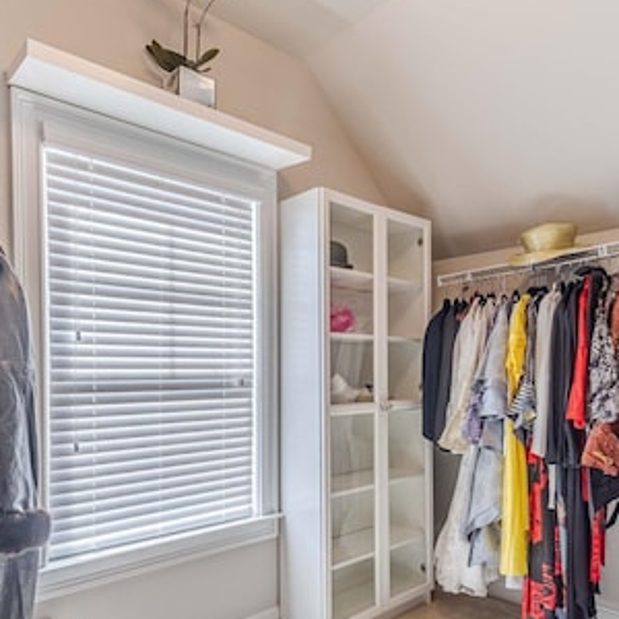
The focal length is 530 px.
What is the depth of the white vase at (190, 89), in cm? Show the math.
Opposite edges: (171, 78), (216, 93)
True size ≈ 18.0 cm
Size in pixels = sqrt((216 - 171)^2 + (93 - 78)^2) = 47 px
Distance from the camera = focal length * true size / size in pixels = 530 * 18.0 / 47 = 203.0 cm
